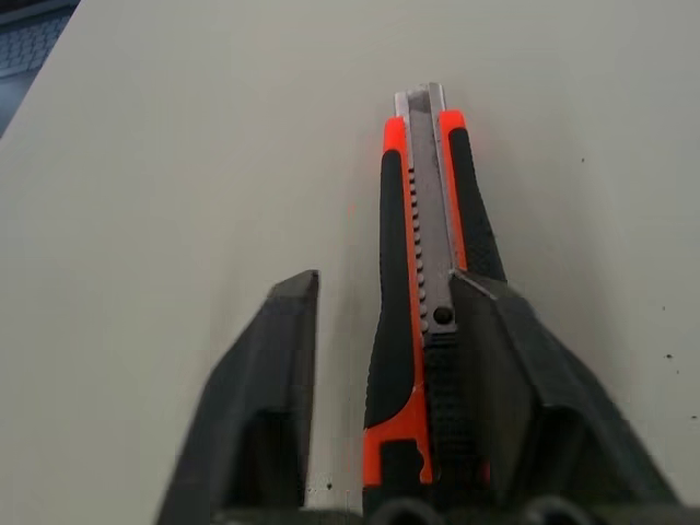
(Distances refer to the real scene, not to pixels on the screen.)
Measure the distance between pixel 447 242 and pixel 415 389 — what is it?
0.152ft

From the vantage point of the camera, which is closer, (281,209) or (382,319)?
(382,319)

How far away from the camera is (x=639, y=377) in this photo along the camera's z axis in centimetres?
11.2

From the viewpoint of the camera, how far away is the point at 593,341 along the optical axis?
0.12m

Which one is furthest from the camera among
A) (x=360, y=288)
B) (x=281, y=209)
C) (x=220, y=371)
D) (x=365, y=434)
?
(x=281, y=209)

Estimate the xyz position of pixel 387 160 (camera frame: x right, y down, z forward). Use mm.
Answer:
(14, -37, 153)

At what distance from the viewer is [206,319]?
146 millimetres

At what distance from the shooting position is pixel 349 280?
134 mm

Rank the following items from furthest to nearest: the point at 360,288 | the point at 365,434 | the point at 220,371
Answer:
the point at 360,288, the point at 365,434, the point at 220,371

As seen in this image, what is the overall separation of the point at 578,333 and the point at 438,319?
40 millimetres

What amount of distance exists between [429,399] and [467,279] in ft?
0.10

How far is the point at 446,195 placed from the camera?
0.14 m

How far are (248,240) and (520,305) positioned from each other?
0.11 meters

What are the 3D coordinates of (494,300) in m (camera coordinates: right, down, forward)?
(0.026, 0.007, 0.078)

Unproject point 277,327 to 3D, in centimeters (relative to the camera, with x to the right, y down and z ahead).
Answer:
(-1.2, 1.1, 7.3)

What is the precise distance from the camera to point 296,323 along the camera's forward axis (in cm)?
7.4

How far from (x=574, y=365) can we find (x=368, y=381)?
0.06 metres

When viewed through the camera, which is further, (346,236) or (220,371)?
(346,236)

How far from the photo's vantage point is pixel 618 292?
0.12 meters

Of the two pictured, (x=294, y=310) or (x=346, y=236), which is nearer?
(x=294, y=310)

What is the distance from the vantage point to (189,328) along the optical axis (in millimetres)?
146

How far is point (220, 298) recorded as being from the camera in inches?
5.86
